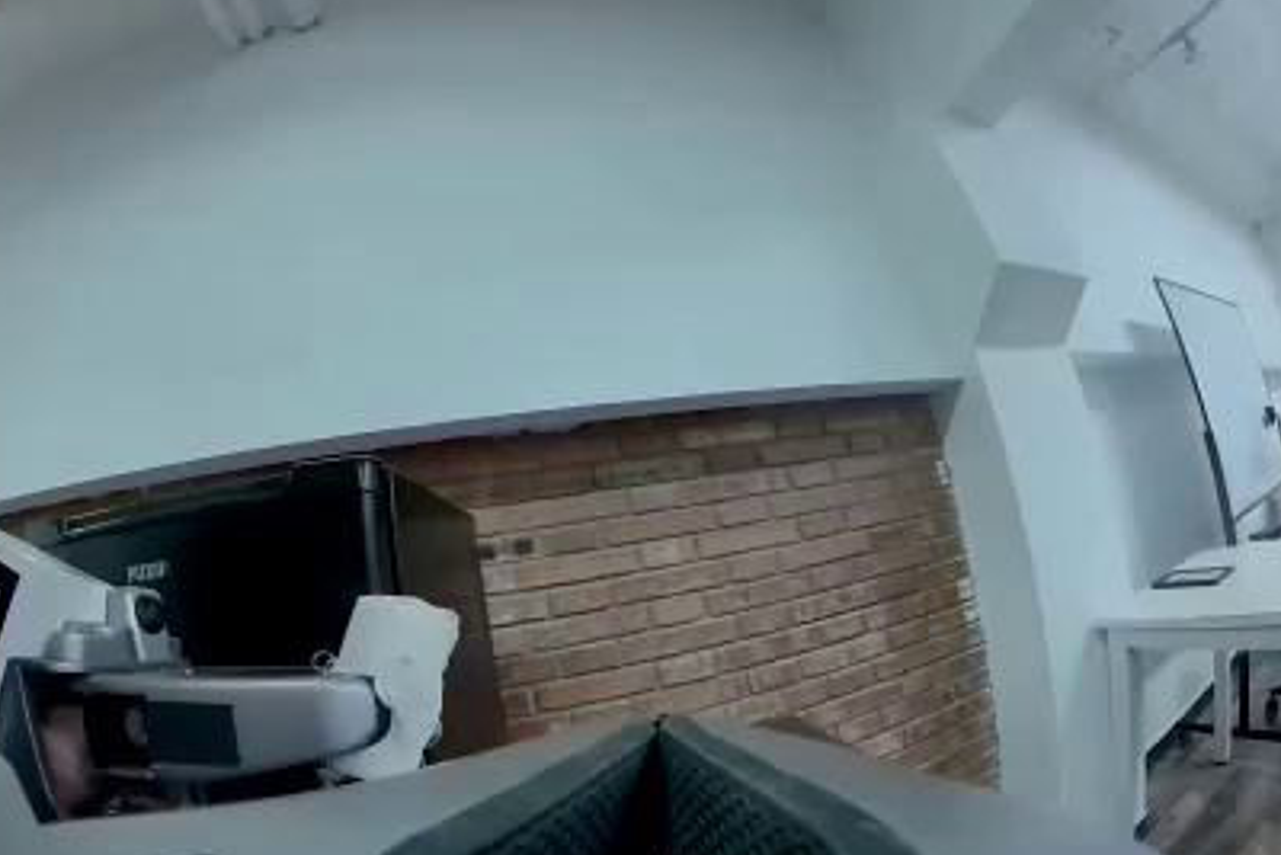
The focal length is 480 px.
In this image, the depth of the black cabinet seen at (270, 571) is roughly 30.6 cm.
